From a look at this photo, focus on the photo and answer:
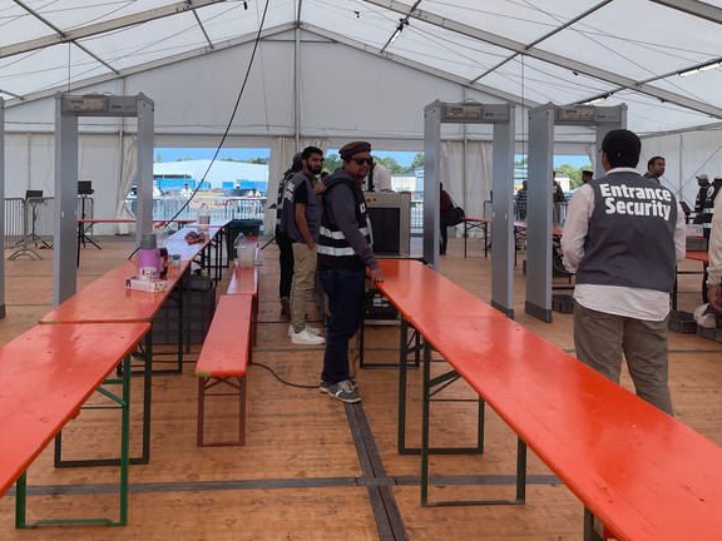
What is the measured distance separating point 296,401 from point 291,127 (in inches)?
459

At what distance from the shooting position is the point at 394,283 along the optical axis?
352 centimetres

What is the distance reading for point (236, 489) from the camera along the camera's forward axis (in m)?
2.57

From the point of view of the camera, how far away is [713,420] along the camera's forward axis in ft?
11.4

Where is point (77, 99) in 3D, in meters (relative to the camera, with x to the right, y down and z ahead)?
(-2.36, -1.42, 5.56)

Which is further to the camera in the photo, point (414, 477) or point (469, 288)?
point (469, 288)

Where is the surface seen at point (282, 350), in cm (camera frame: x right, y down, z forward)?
(-57, 57, 489)

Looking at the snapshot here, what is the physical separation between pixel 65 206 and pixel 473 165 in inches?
443

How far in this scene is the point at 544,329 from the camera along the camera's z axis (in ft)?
18.8

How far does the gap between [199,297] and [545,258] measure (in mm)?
3067

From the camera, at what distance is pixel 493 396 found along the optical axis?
1659mm

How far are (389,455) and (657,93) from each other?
11294 millimetres

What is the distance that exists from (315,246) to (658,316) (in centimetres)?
288

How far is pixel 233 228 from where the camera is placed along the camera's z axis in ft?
30.5

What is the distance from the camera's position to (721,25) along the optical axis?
8418mm

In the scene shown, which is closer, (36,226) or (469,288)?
(469,288)

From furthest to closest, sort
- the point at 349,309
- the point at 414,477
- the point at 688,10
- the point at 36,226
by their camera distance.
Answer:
the point at 36,226 → the point at 688,10 → the point at 349,309 → the point at 414,477

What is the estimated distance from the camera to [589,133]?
15.6 meters

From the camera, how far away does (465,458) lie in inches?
116

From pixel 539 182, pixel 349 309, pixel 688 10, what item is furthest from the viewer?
pixel 688 10

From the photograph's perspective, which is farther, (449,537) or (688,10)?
(688,10)

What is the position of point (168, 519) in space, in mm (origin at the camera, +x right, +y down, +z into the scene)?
(-659, 852, 2308)

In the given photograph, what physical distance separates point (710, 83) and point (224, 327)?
33.9 feet
